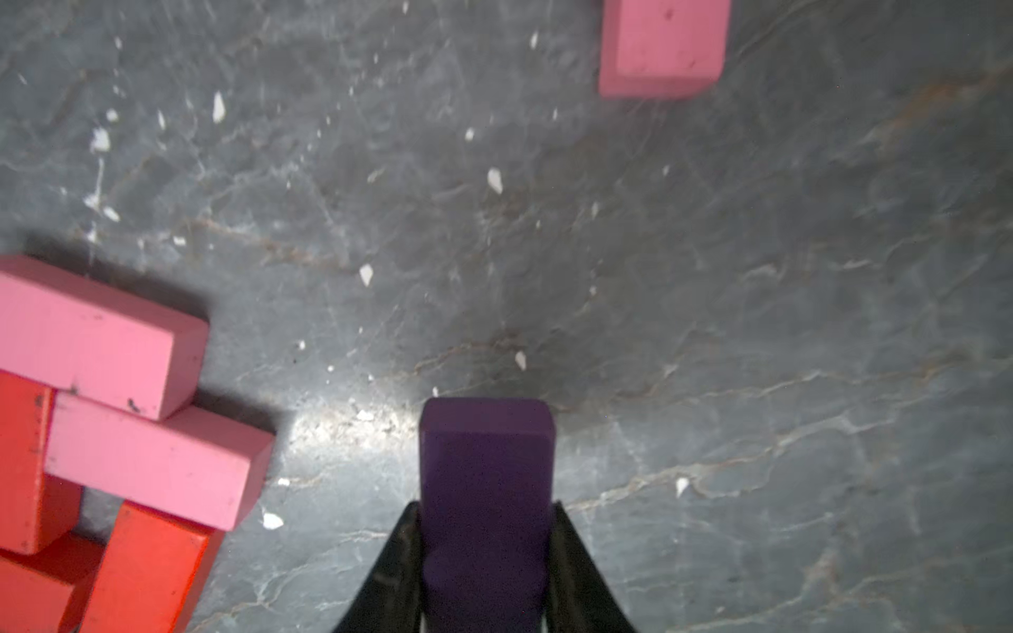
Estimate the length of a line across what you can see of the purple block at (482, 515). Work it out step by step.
Actual size ≈ 2.8 cm
Edges: (421, 515), (552, 515)
Apparent size = 552 − 421 = 131 px
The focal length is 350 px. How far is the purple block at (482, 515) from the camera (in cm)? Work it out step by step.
Depth = focal length × actual size ÷ apparent size = 350 × 2.8 ÷ 131 = 7.5 cm
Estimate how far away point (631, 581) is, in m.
0.146
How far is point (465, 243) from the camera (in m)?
0.116
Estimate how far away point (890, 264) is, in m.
0.121
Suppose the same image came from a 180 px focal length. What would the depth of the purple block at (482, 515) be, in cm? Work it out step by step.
Depth = focal length × actual size ÷ apparent size = 180 × 2.8 ÷ 131 = 3.8 cm
